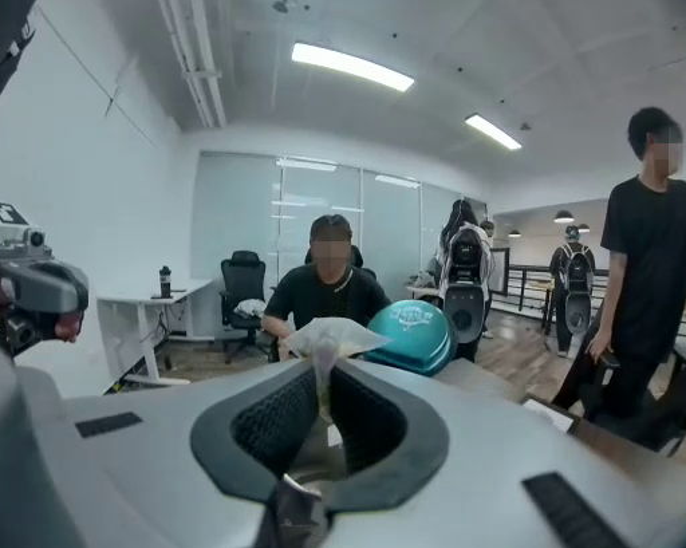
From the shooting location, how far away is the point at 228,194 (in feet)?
7.322

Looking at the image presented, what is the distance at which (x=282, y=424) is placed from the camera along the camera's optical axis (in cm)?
6.6

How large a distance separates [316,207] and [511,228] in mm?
4709

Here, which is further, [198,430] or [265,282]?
[265,282]

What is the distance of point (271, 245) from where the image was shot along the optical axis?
2497 millimetres

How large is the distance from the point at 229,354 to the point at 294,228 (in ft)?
5.638

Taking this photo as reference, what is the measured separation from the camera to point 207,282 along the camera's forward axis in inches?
79.74

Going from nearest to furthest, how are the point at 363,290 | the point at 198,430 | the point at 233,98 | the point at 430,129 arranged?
the point at 198,430, the point at 363,290, the point at 233,98, the point at 430,129

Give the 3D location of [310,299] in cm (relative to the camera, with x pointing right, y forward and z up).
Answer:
(-15.4, 94.4, -12.1)

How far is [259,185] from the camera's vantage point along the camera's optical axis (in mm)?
2352

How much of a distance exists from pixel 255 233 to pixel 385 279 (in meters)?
1.951

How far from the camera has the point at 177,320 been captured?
2.031 meters

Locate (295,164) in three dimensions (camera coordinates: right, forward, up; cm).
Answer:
(-63.2, 247.4, 148.7)

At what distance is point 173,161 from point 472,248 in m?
3.258

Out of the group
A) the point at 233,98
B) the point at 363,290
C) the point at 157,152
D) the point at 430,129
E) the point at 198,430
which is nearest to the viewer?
the point at 198,430

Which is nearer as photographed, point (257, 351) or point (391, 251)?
point (257, 351)

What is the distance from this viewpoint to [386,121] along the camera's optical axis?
281.0cm

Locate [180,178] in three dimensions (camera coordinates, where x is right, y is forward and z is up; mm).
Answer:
(-2043, 1947, 1186)

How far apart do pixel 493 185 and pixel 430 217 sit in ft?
7.559

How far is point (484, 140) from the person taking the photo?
10.498ft

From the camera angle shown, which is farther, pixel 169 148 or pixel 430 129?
pixel 430 129

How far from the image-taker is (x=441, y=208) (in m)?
3.351

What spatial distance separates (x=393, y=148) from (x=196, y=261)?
335.7 centimetres
